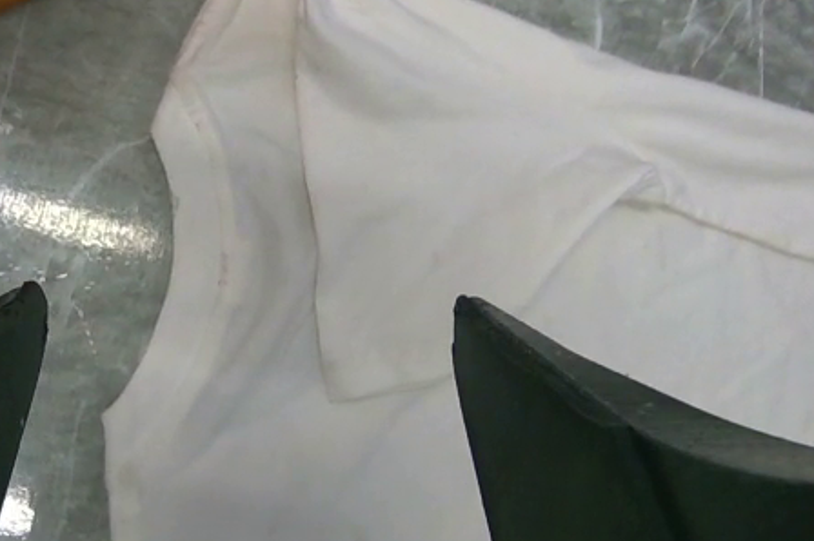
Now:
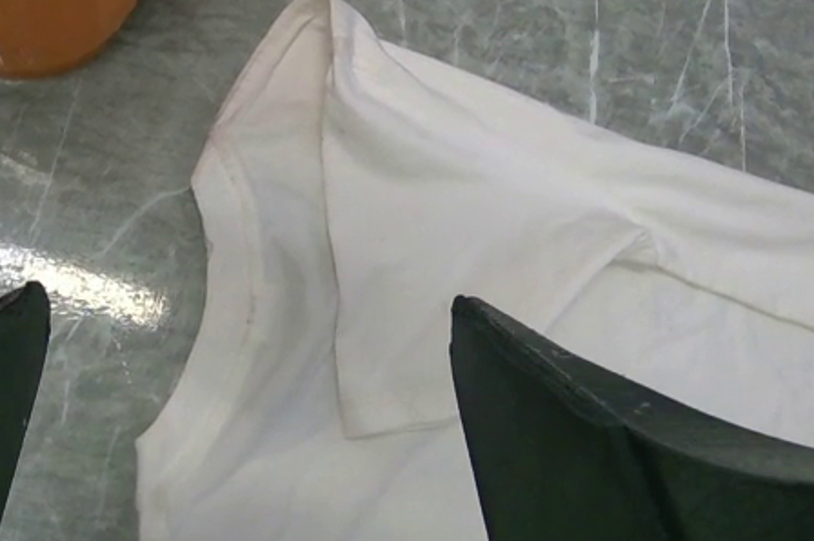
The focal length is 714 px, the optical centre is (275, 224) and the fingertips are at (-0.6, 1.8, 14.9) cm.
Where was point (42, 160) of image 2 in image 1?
out of view
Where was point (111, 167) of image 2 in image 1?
[64, 117]
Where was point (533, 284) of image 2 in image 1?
[531, 229]
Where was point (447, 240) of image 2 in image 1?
[437, 185]
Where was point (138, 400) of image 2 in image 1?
[105, 371]
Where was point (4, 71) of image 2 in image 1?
out of view
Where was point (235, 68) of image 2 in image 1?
out of view
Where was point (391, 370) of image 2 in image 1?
[377, 329]
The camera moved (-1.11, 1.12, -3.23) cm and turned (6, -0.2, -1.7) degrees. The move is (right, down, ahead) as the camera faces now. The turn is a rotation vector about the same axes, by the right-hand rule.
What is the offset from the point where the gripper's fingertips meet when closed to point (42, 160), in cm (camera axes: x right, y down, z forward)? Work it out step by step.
Same point in image 1: out of view, so can't triangulate
Depth by eye ≈ 34.9 cm
Right of the camera = (x − centre x) × depth ÷ focal length = (42 − 275) × 34.9 ÷ 714 = -11.4 cm
Down from the camera = (y − centre y) × depth ÷ focal length = (160 − 224) × 34.9 ÷ 714 = -3.1 cm
Offset = (right, down, depth) − fingertips = (-11.4, -3.1, 34.9) − (-0.6, 1.8, 14.9) = (-10.8, -4.9, 20.0) cm
Between the fingers? no
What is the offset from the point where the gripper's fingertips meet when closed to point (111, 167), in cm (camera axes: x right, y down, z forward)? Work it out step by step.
Same point in image 1: (64, 117)
Lens distortion: small
Without the rotation = (64, 117) rotated by (-6, 0.2, 1.7) degrees = (71, 187)
Shift in x = 71 − 111 = -40 px
Pixels from centre = 71 − 275 = -204 px
Depth = (focal length × move right − pixels from centre × move ahead) ÷ shift = (714 × (-1.11) − (-204) × (-3.23)) ÷ (-40) = (-792.54 − 658.92) ÷ (-40) = -1451.46 ÷ (-40) = 36.3 cm
Right of the camera = (x − centre x) × depth ÷ focal length = (111 − 275) × 36.3 ÷ 714 = -8.3 cm
Down from the camera = (y − centre y) × depth ÷ focal length = (167 − 224) × 36.3 ÷ 714 = -2.9 cm
Offset = (right, down, depth) − fingertips = (-8.3, -2.9, 36.3) − (-0.6, 1.8, 14.9) = (-7.7, -4.7, 21.4) cm
Between the fingers? no
